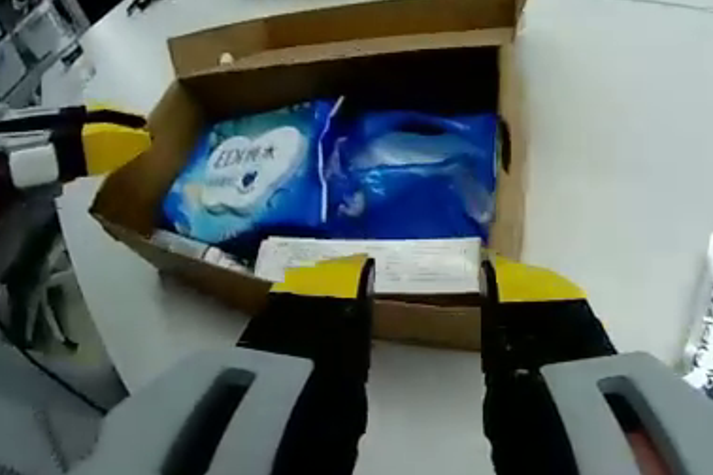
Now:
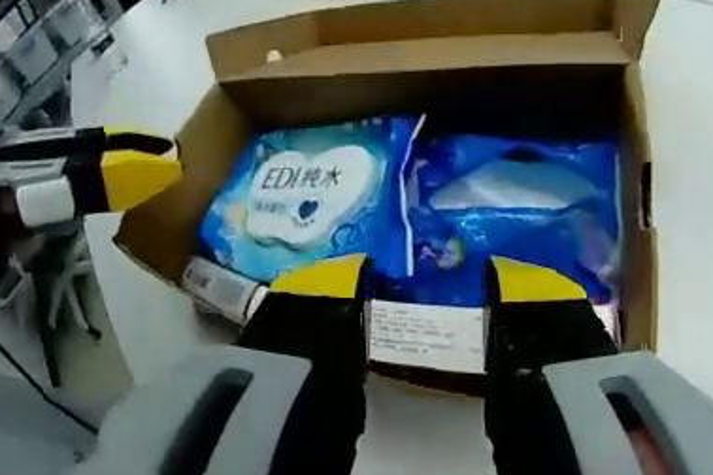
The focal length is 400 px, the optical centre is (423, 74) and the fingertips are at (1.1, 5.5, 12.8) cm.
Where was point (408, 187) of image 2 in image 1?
[329, 157]
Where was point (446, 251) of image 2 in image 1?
[353, 203]
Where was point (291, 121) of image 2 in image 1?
[239, 111]
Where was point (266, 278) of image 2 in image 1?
[216, 240]
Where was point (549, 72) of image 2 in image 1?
[439, 56]
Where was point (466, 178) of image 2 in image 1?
[372, 144]
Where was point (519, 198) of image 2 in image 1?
[410, 157]
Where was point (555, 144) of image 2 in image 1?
[448, 116]
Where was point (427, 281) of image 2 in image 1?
[337, 228]
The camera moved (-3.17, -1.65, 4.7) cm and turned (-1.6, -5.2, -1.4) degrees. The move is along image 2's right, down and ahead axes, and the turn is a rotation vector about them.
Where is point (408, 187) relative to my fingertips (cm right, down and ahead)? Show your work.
In image 1: (329, 157)
Lens distortion: small
Without the rotation = (329, 157) rotated by (1.6, 5.2, 1.4) degrees = (365, 142)
Parallax in y = 142 - 187 = -45 px
Pixels from centre = 142 - 74 = 68 px
Depth = (focal length * move down - pixels from centre * move ahead) / parallax = (400 * (-1.65) - 68 * 4.7) / (-45) = (-660 - 319.6) / (-45) = -979.6 / (-45) = 21.8 cm
Right of the camera: about -0.8 cm
Down from the camera: about 6.4 cm
Offset = (right, down, depth) - fingertips = (-0.8, 6.4, 21.8) - (1.1, 5.5, 12.8) = (-1.9, 0.9, 9.0) cm
Between the fingers? no
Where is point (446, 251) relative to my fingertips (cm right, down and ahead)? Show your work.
In image 1: (353, 203)
Lens distortion: too large to triangulate
Depth by eye: about 17.3 cm
Right of the camera: about 1.0 cm
Down from the camera: about 8.2 cm
Offset = (right, down, depth) - fingertips = (1.0, 8.2, 17.3) - (1.1, 5.5, 12.8) = (-0.1, 2.7, 4.5) cm
Between the fingers? no
